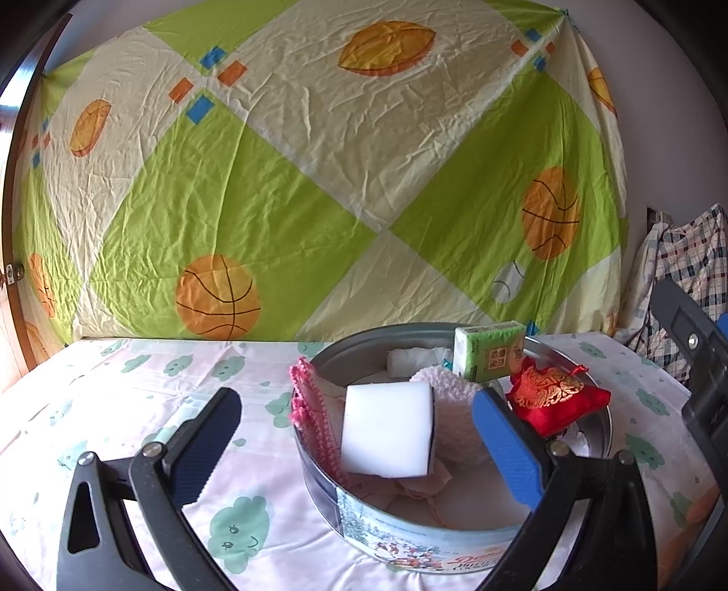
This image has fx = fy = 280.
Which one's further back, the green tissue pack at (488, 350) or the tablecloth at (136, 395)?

The tablecloth

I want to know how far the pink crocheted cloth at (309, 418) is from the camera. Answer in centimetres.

16.8 cm

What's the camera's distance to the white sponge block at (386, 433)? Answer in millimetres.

144 mm

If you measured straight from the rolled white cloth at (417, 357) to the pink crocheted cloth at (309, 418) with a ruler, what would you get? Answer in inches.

7.2 in

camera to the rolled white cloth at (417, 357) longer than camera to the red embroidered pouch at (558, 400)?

Yep

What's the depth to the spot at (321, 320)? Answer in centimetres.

42.7 cm

